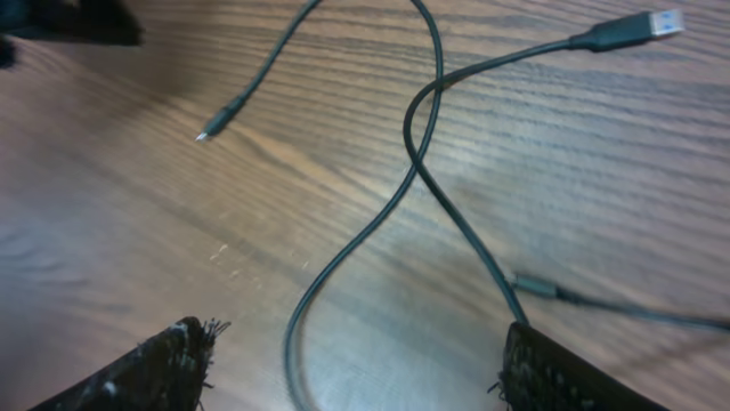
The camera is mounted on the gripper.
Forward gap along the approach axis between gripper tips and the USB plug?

The USB plug: 13.7 centimeters.

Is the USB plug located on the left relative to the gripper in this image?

No.

